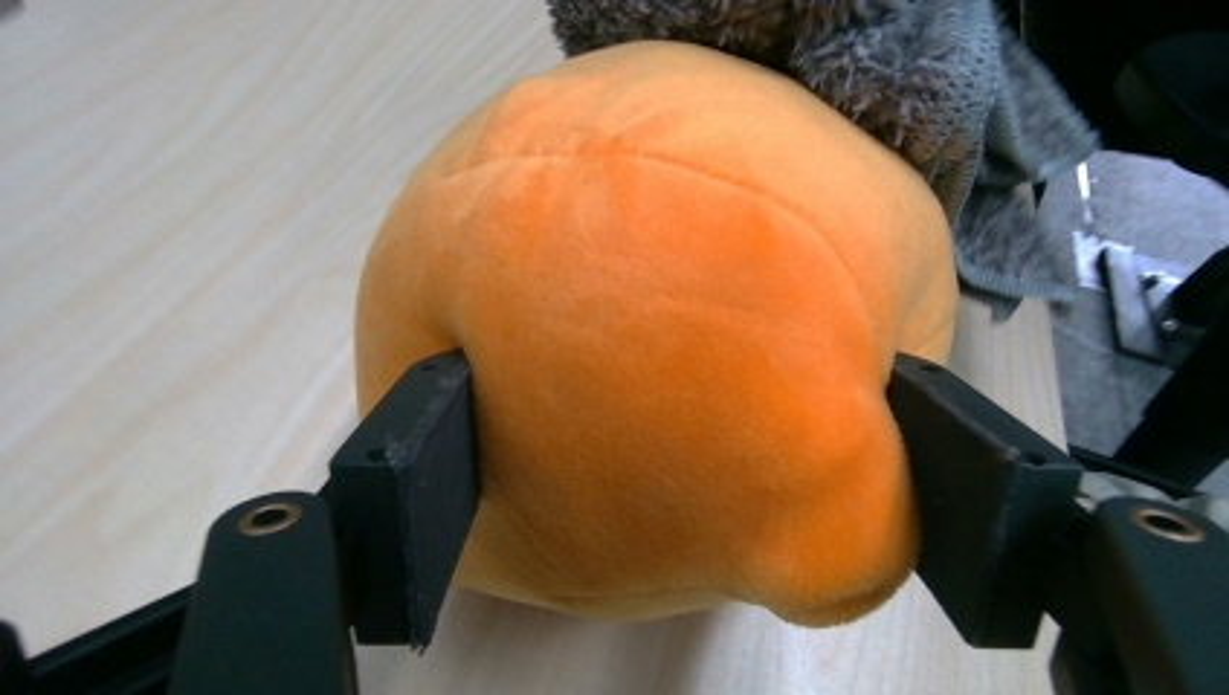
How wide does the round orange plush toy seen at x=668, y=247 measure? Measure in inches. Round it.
Something like 3 inches.
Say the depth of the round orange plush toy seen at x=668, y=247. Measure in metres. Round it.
Roughly 0.08 metres.
